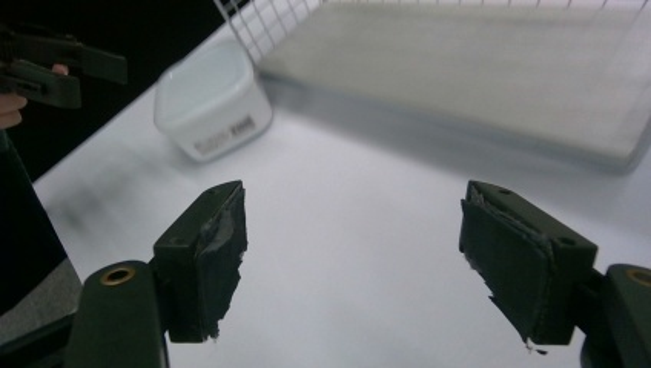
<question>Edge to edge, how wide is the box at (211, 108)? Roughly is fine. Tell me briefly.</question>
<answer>I'd estimate 11cm.</answer>
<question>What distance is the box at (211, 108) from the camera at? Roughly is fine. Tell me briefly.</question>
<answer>It's 32cm away.</answer>
